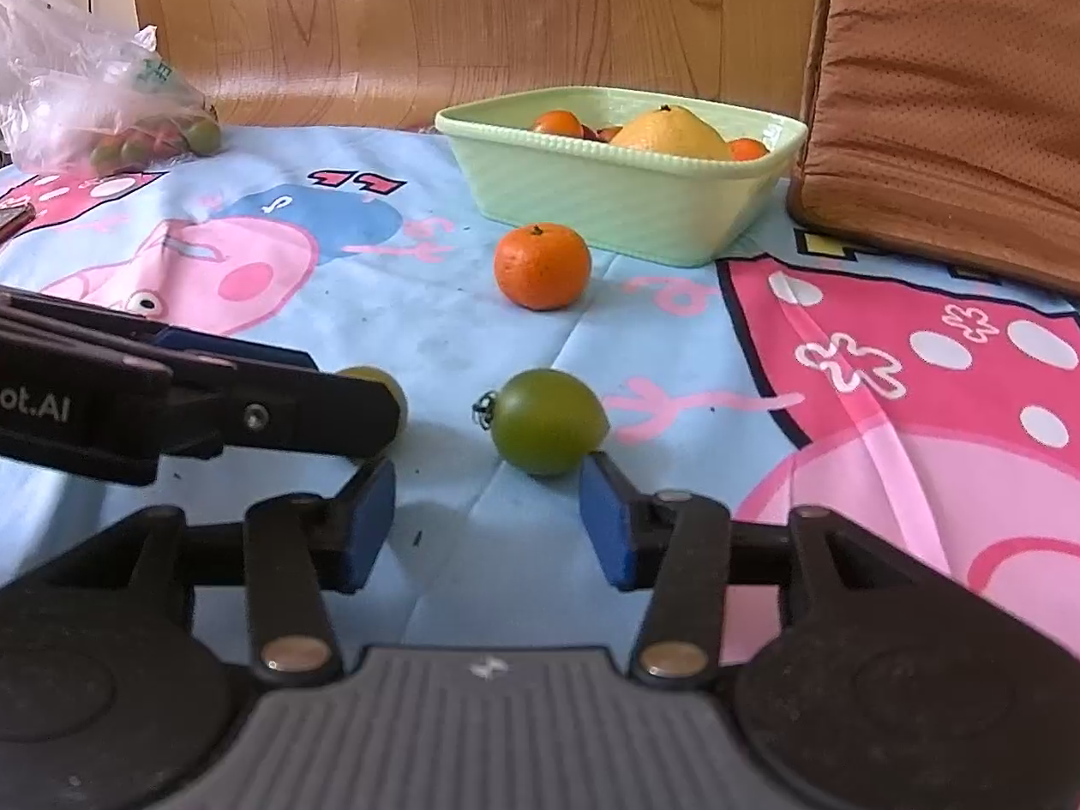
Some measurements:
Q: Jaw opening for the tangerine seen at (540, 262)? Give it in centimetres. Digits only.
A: 3.8
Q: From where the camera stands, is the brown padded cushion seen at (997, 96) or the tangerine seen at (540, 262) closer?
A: tangerine
